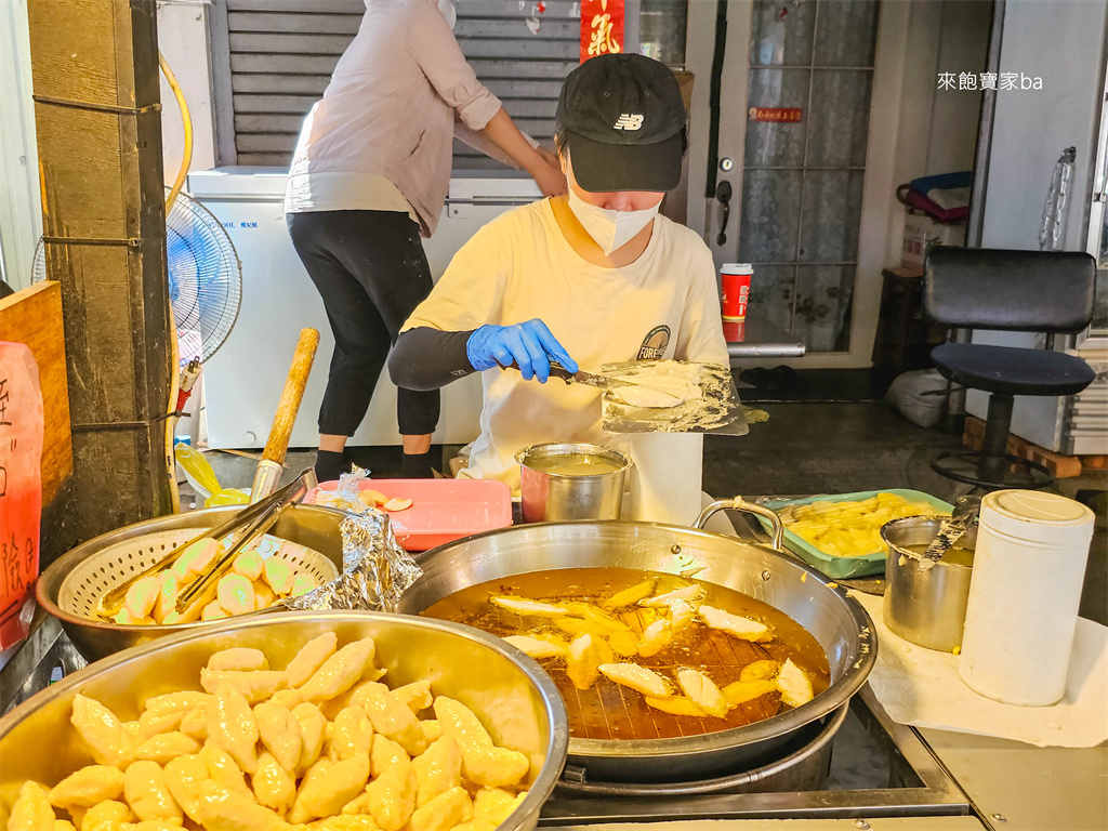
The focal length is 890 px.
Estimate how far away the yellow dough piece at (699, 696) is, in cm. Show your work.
Opposite edges: (679, 669), (725, 715)
Physical span ≈ 7.8 cm
Span in the image = √((725 − 679)² + (715 − 669)²) = 65 px
Distance = focal length × physical span ÷ span in the image = 890 × 7.8 ÷ 65 = 106.8 cm
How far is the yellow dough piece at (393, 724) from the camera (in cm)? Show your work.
Opposite edges: (359, 694), (426, 748)
Physical span ≈ 7.7 cm
Span in the image = √((426 − 359)² + (748 − 694)²) = 86 px
Distance = focal length × physical span ÷ span in the image = 890 × 7.7 ÷ 86 = 79.7 cm
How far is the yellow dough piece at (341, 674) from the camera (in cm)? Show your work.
Opposite edges: (306, 701), (370, 637)
Physical span ≈ 8.4 cm
Span in the image = √((370 − 306)² + (701 − 637)²) = 91 px
Distance = focal length × physical span ÷ span in the image = 890 × 8.4 ÷ 91 = 82.2 cm
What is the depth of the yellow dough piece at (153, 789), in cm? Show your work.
Opposite edges: (147, 760), (177, 825)
Physical span ≈ 5.6 cm
Span in the image = √((177 − 147)² + (825 − 760)²) = 72 px
Distance = focal length × physical span ÷ span in the image = 890 × 5.6 ÷ 72 = 69.2 cm
